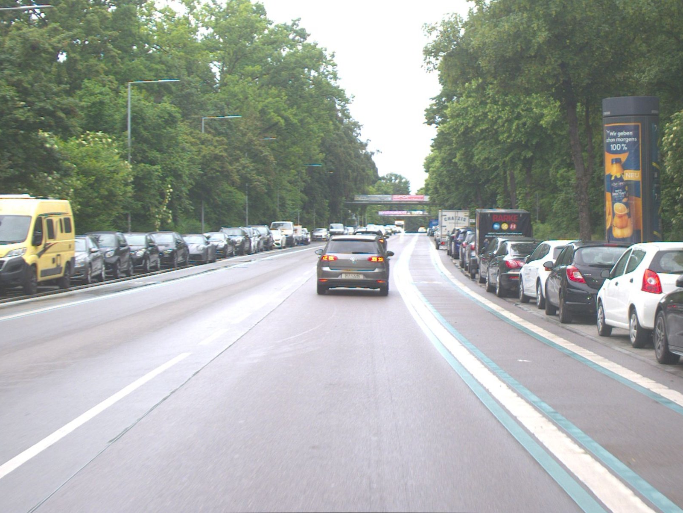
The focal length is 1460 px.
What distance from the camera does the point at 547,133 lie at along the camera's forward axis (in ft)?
224

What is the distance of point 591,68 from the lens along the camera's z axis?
43.2 meters

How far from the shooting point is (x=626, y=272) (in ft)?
72.3

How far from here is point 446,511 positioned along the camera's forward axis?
27.0ft

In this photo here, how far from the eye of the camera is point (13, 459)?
9.88 metres

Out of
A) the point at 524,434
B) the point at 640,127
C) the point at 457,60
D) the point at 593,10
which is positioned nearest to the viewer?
the point at 524,434

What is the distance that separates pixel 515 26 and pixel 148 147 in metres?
30.8

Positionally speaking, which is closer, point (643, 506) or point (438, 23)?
point (643, 506)

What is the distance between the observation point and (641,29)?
4198 centimetres

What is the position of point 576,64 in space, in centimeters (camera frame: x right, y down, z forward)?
(712, -578, 4429)

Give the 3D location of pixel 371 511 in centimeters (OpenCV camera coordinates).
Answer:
(17, 141, 817)

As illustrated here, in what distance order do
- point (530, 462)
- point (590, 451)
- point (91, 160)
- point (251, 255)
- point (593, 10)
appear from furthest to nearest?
1. point (251, 255)
2. point (91, 160)
3. point (593, 10)
4. point (590, 451)
5. point (530, 462)

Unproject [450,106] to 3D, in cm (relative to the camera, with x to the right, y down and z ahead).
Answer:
(584, -801, 7855)

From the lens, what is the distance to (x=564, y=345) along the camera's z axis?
20745 mm

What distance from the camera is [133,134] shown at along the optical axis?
68.9m

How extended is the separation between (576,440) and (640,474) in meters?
1.61

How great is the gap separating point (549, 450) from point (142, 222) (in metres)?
58.1

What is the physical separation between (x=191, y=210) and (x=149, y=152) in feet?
37.2

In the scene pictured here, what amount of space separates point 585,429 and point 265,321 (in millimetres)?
13596

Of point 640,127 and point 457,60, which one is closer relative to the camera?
point 640,127

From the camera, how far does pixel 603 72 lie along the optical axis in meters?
43.8

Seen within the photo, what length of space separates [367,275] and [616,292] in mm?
12168

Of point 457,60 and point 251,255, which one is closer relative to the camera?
point 457,60
